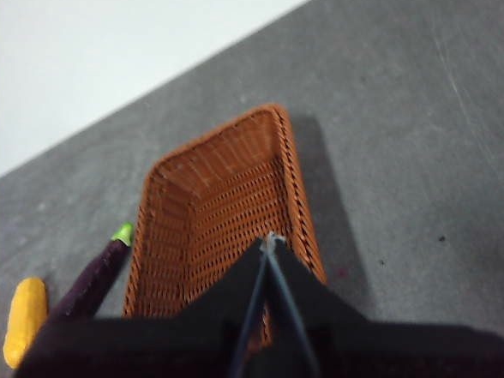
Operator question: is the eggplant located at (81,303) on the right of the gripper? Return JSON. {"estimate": false}
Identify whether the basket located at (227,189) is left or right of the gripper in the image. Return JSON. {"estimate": "left"}
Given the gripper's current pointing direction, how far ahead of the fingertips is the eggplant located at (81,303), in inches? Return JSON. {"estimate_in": 10.2}
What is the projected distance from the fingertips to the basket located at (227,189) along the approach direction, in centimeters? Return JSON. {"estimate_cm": 31.5}
